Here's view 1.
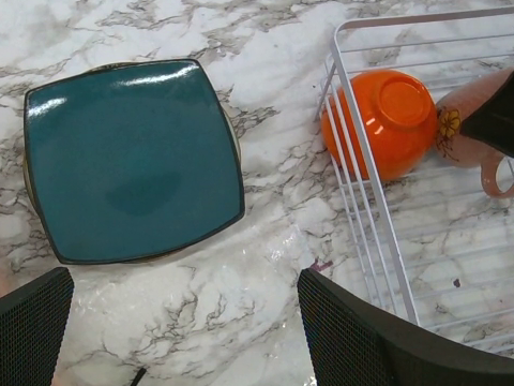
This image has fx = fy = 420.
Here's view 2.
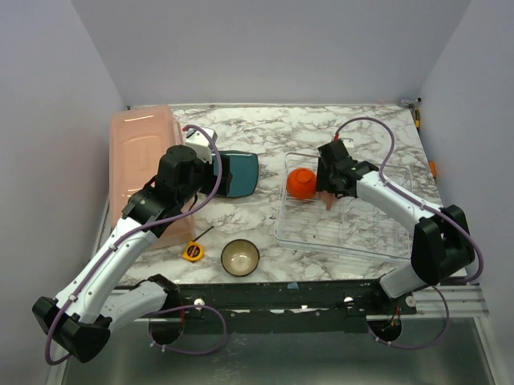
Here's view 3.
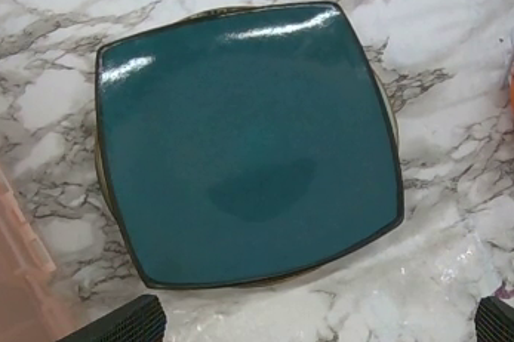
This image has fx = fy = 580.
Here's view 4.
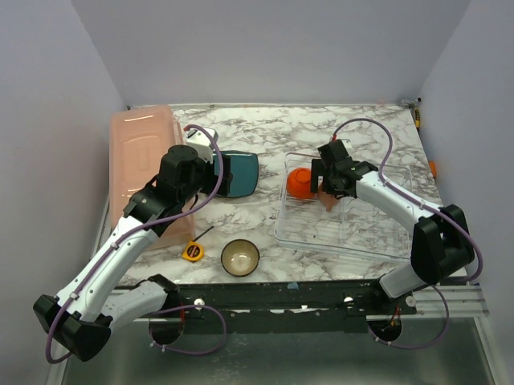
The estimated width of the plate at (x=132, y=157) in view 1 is 0.194m.
